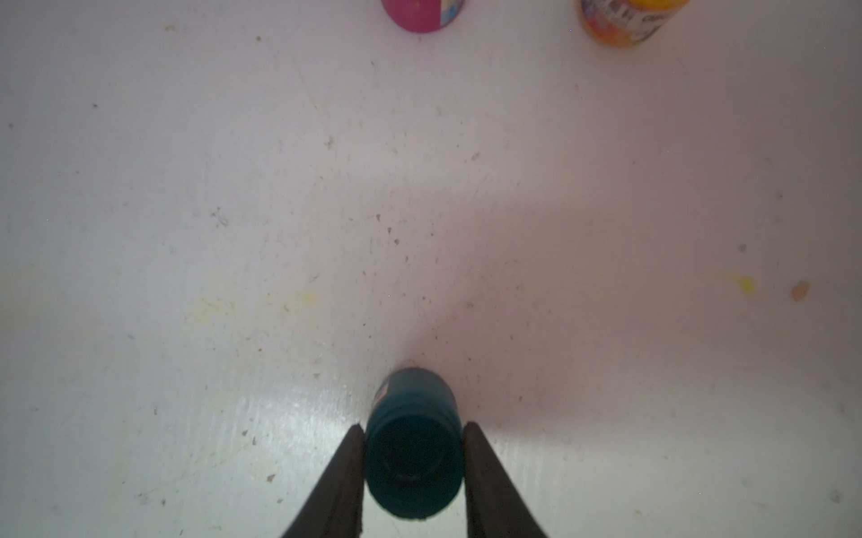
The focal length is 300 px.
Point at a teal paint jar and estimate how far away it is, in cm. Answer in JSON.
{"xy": [414, 453], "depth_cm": 8.8}
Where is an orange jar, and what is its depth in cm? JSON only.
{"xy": [621, 23], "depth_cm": 10.1}
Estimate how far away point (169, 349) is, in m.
0.121
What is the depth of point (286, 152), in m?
0.115
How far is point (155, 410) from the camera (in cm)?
12.2
